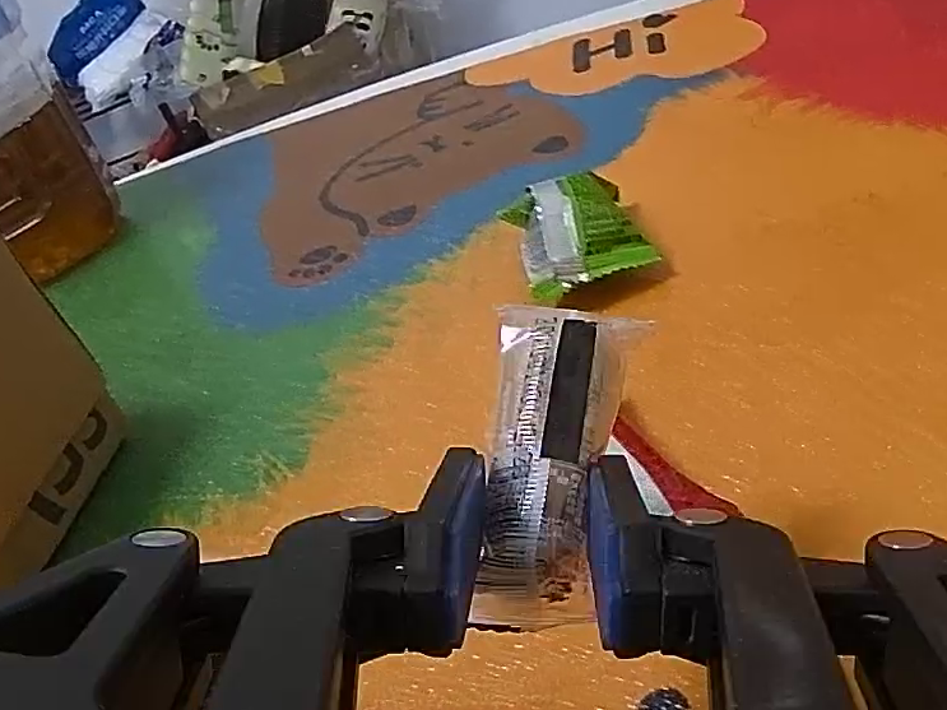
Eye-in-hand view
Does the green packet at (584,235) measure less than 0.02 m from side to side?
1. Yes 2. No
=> 2
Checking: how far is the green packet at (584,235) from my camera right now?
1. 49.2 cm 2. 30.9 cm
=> 2
